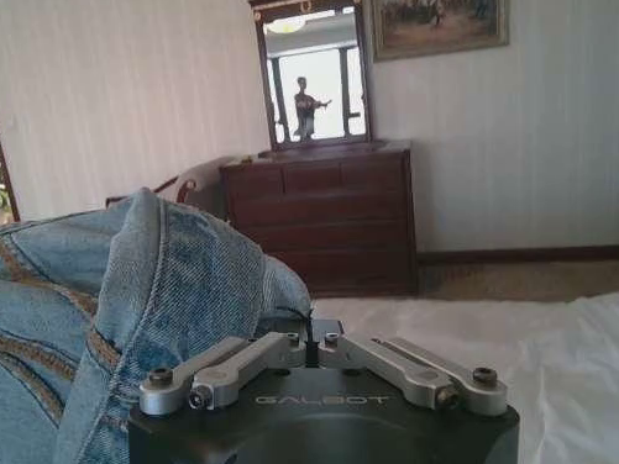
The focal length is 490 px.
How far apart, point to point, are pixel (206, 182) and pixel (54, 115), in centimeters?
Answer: approximately 168 centimeters
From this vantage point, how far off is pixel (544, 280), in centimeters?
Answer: approximately 298 centimeters
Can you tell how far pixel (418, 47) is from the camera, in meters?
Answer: approximately 3.02 meters
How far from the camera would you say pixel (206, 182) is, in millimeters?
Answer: approximately 2893 millimeters
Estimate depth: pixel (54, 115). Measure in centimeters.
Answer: approximately 364 centimeters
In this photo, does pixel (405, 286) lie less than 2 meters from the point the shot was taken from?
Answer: nope
